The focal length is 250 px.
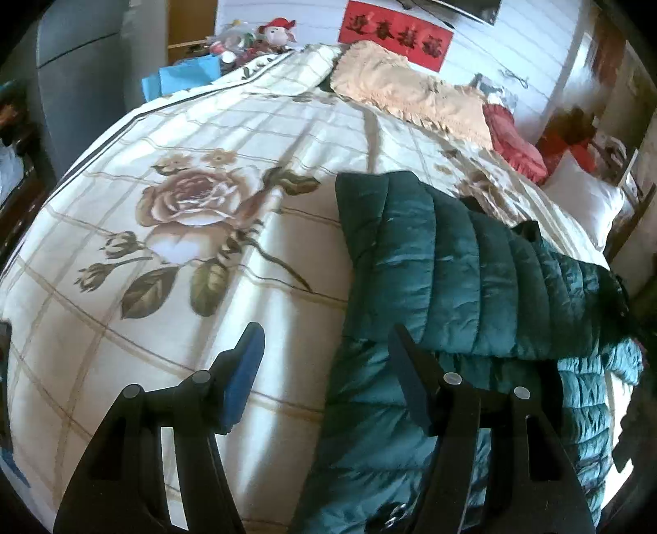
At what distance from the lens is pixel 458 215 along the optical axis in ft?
0.735

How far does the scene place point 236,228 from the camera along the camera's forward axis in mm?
246

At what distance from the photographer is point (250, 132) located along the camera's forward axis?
37.6 centimetres

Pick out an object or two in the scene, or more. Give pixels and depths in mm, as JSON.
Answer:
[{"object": "floral bedspread", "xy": [197, 229], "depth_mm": 236}, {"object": "blue box", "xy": [184, 78], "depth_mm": 565}, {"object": "dark green quilted jacket", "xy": [459, 283], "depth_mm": 185}]

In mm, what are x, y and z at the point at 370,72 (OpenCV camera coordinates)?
(164, -698, 691)

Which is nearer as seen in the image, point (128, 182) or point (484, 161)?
point (128, 182)

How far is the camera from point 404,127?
1.716 ft

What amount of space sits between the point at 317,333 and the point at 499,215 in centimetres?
39.8

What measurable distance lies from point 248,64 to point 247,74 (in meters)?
0.065

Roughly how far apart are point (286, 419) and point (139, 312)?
0.150 meters

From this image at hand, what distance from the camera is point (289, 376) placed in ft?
0.559

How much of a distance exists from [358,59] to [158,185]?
0.862 metres

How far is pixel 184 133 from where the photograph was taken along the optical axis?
0.349m

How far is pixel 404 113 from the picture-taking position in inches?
28.83

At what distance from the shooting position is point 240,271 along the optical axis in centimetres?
20.9

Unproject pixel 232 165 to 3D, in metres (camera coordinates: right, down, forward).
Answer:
(-0.127, -0.142, 0.312)

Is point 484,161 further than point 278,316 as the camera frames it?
Yes

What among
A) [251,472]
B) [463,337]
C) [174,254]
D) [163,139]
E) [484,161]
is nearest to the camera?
[251,472]
